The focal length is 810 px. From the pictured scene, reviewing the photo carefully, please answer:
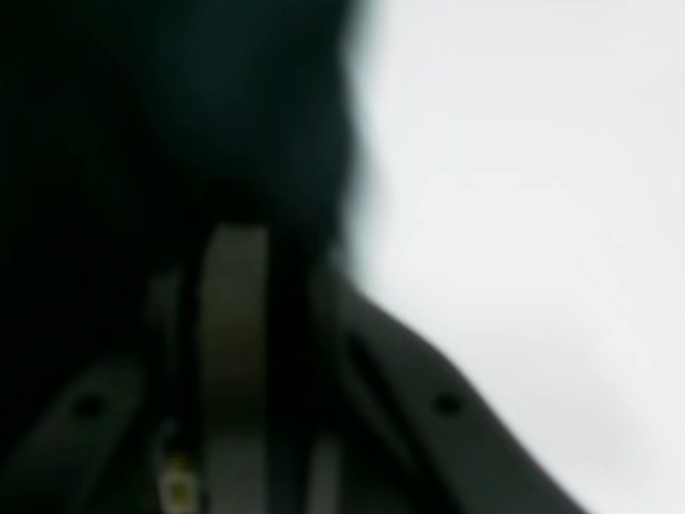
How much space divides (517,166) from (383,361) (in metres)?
0.071

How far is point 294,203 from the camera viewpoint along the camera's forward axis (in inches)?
5.45

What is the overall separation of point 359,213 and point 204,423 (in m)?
0.062

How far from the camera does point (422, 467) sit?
7.4cm

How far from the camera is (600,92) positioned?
15.1 cm

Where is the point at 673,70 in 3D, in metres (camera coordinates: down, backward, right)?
(-0.032, -0.152, 0.058)

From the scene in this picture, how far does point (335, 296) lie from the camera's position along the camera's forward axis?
98 millimetres

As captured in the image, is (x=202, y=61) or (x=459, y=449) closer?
(x=459, y=449)

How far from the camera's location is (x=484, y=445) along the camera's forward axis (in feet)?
0.252

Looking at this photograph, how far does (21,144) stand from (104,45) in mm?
22

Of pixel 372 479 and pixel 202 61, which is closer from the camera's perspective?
pixel 372 479

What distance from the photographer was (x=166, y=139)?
13.5 centimetres

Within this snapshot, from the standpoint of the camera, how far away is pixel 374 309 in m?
0.098

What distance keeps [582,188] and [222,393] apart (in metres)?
0.082

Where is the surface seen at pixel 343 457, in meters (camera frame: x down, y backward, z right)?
(0.023, -0.092, 0.000)

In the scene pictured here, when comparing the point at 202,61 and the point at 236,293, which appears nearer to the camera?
the point at 236,293

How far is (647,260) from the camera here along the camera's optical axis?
14.3 cm

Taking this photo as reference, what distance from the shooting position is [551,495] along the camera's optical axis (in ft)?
0.232

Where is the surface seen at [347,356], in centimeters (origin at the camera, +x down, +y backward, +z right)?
(1.1, -9.1, 0.0)

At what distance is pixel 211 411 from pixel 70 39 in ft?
0.255
